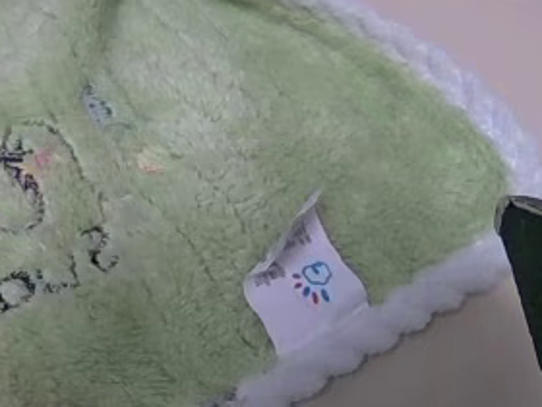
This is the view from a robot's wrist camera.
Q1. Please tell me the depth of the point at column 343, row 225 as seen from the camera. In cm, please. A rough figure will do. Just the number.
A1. 17

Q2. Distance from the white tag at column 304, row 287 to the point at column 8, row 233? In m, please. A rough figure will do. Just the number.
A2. 0.06

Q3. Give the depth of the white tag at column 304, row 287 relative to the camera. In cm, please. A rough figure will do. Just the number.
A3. 16

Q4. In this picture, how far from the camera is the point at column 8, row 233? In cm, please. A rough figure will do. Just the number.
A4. 15

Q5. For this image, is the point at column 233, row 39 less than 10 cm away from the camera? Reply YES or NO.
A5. NO.

